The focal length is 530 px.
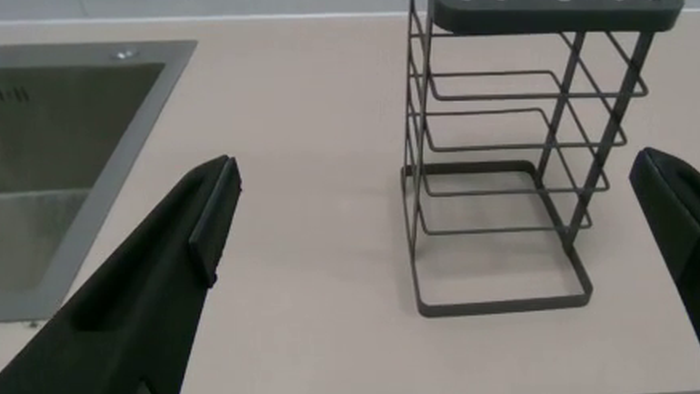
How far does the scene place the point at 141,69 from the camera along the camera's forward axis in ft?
2.15

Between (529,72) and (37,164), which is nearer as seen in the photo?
(529,72)

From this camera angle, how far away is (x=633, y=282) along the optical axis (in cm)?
36.4

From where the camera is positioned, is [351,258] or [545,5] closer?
[545,5]

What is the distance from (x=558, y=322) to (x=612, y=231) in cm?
10.9

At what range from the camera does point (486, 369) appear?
322 millimetres

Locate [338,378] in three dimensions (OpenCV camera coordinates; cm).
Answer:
(-0.6, 11.2, 32.6)

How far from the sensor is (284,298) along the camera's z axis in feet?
1.24

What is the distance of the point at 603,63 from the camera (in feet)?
2.04

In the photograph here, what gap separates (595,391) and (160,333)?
0.966 feet

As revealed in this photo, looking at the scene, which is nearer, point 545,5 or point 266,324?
point 545,5

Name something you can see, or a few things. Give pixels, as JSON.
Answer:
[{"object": "rack", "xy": [522, 101]}]

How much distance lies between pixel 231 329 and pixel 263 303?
0.089 ft

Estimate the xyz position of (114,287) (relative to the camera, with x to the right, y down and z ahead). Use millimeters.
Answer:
(-39, 15, 93)

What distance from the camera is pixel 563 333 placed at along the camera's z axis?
1.104ft

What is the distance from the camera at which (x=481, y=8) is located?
219mm

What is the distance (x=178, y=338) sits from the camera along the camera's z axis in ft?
0.33

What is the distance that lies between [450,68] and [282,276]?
1.173 feet
